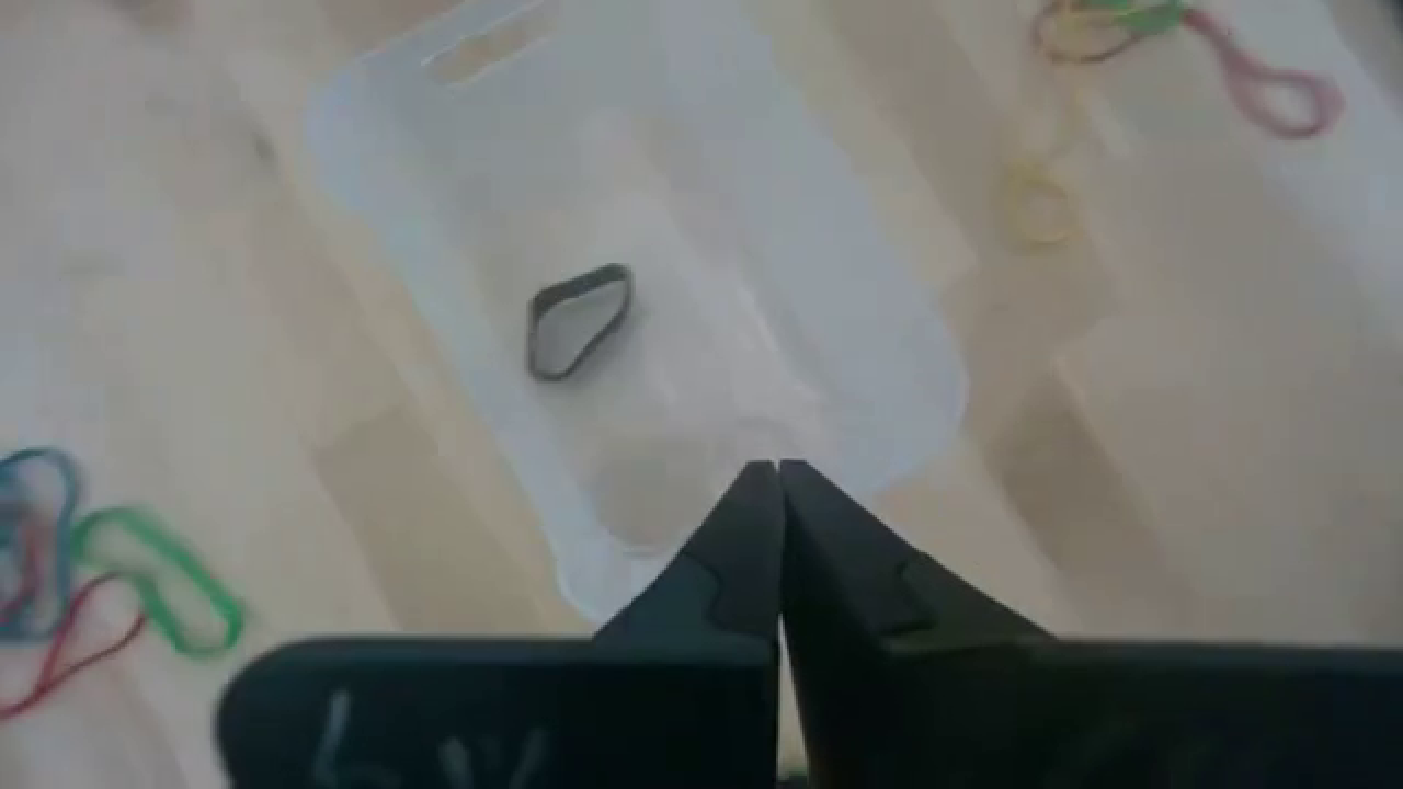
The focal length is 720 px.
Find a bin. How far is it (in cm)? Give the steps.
Pixel: (877, 288)
Opposite edges: (456, 370), (841, 146)
Apparent span = √((841 - 456)² + (370 - 146)²) = 445 px
Physical span ≈ 18.8 cm
Depth = focal length · physical span / apparent span = 720 · 18.8 / 445 = 30.4 cm
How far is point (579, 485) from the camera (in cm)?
28.2
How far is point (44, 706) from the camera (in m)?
0.265
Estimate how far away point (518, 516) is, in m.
0.282
